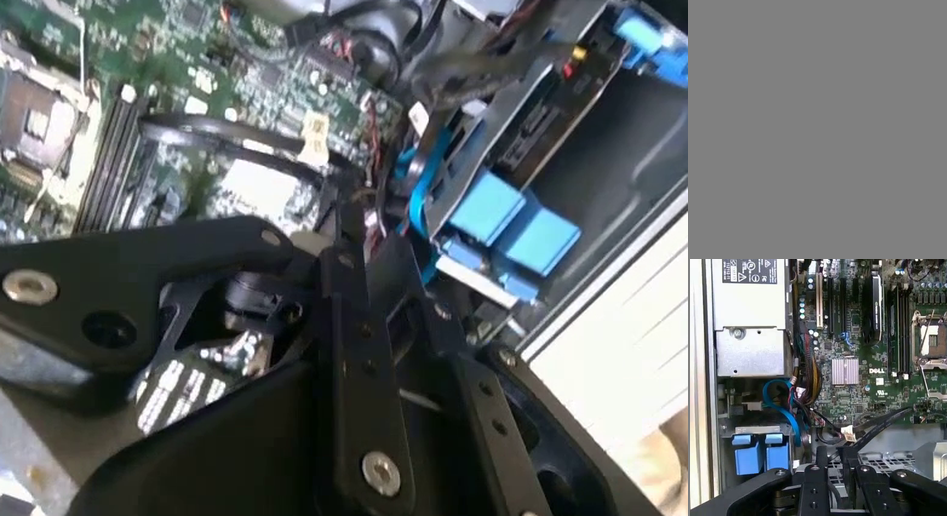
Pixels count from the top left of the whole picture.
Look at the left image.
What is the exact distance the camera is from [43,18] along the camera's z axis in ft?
1.001

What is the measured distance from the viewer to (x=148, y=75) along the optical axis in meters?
0.317

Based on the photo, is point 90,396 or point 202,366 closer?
point 90,396

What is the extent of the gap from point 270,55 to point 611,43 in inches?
8.00

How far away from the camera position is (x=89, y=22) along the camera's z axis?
1.001 ft

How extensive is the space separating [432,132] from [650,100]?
0.112 meters

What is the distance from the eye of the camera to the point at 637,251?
0.637 ft

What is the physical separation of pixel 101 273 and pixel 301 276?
46 mm

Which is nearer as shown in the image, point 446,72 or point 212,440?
point 212,440

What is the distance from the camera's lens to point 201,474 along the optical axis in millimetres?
60

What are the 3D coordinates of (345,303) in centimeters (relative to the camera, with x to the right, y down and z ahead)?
(0.0, 0.9, 9.7)

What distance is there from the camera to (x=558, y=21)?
19.9 cm

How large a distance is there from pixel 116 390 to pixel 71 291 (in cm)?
1.6

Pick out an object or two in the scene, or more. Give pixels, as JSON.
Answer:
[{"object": "black disk wire", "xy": [249, 154]}]

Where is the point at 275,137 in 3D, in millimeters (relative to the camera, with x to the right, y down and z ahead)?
(-30, -53, 212)

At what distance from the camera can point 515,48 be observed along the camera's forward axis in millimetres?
225

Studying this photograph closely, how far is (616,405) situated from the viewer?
45.4cm

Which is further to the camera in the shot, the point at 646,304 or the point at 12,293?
the point at 646,304
